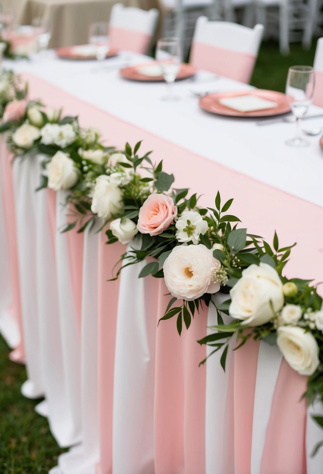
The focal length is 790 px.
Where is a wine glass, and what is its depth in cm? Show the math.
Location: (300, 98)
Endpoints: (297, 146), (301, 66)
Size in pixels = sqrt((301 - 297)**2 + (146 - 66)**2) = 80 px
Real size ~ 25.0 cm
Depth = focal length * real size / size in pixels = 790 * 25.0 / 80 = 246.9 cm
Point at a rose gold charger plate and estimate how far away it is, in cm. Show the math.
Location: (263, 94)
Endpoints: (200, 103), (288, 103)
Size in pixels = 288 - 200 = 88 px
Real size ~ 31.9 cm
Depth = focal length * real size / size in pixels = 790 * 31.9 / 88 = 286.4 cm
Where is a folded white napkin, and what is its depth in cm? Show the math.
Location: (247, 103)
Endpoints: (219, 101), (277, 104)
Size in pixels = sqrt((277 - 219)**2 + (104 - 101)**2) = 58 px
Real size ~ 20.9 cm
Depth = focal length * real size / size in pixels = 790 * 20.9 / 58 = 284.7 cm
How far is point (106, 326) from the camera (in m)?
2.466
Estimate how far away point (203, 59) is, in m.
3.756
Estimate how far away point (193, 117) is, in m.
2.824
